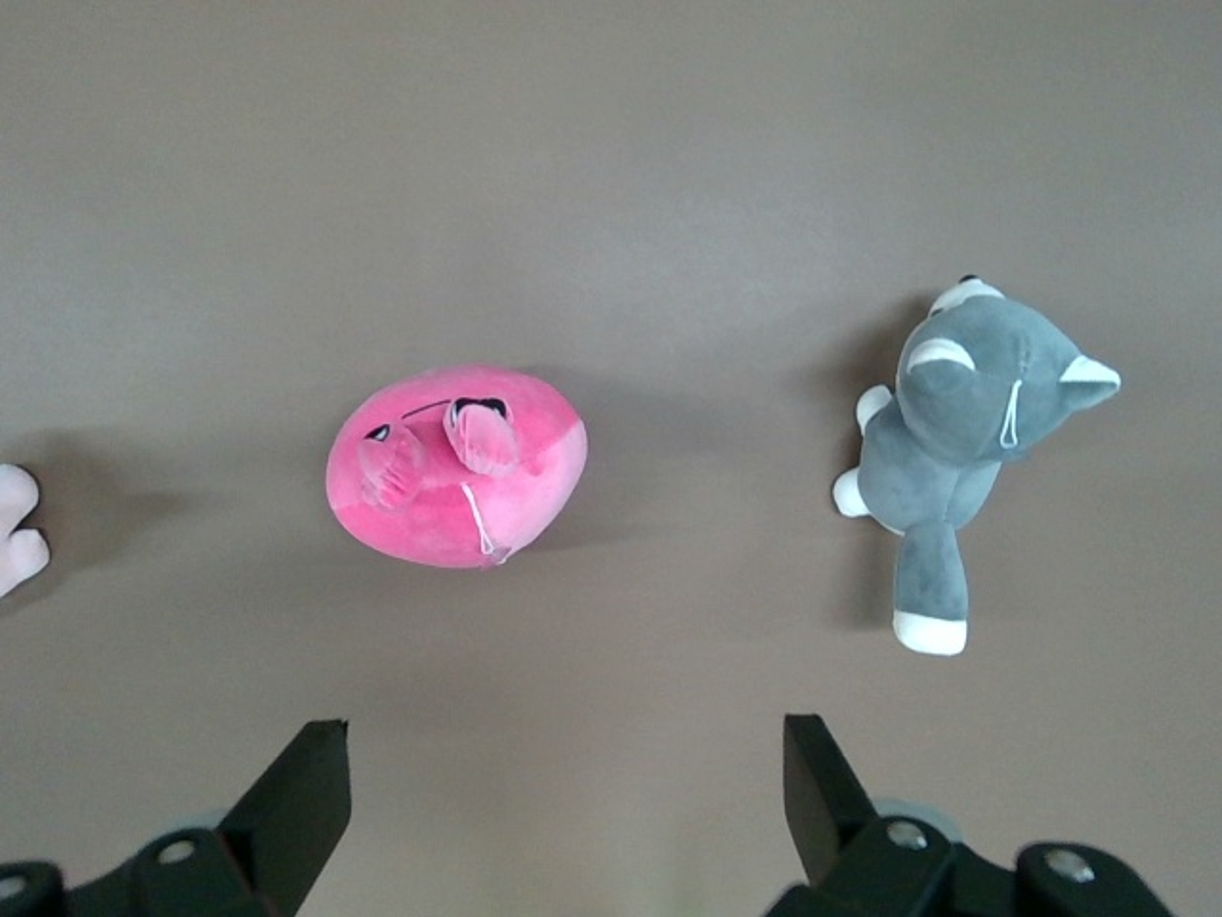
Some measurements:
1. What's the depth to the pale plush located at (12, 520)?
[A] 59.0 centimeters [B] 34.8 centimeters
A
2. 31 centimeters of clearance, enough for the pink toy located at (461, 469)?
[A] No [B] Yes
B
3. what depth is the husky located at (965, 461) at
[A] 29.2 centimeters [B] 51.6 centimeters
B
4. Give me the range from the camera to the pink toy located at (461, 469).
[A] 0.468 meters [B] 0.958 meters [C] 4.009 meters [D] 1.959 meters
A
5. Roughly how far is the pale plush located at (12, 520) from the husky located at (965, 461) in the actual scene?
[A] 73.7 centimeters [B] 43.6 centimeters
A
